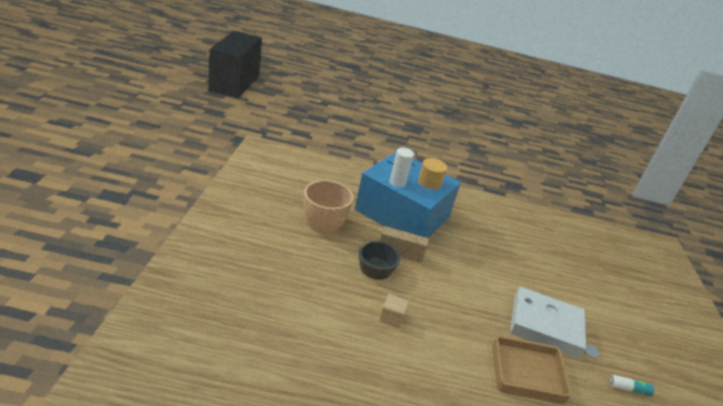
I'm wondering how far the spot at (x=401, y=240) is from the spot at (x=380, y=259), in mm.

40

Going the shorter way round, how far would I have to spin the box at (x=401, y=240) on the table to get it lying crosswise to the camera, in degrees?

13

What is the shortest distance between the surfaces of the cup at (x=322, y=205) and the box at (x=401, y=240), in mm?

55

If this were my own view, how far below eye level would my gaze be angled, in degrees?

35

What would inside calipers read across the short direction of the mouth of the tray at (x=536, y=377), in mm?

65

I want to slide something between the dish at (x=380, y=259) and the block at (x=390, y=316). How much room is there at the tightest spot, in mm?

42

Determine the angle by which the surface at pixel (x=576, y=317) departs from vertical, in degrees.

90

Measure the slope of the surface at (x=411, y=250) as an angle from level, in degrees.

90

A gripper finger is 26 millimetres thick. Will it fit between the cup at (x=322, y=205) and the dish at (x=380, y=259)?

yes

